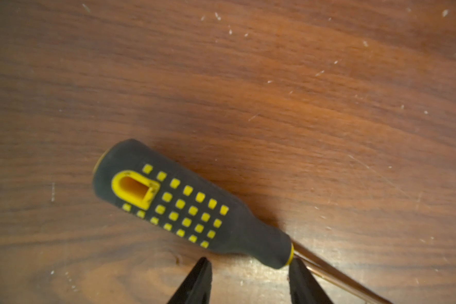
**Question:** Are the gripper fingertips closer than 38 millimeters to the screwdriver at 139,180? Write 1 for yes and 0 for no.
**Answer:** 0

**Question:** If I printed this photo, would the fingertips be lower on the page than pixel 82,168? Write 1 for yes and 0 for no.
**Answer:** 1

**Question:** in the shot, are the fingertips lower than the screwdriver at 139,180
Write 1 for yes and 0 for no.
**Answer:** 1

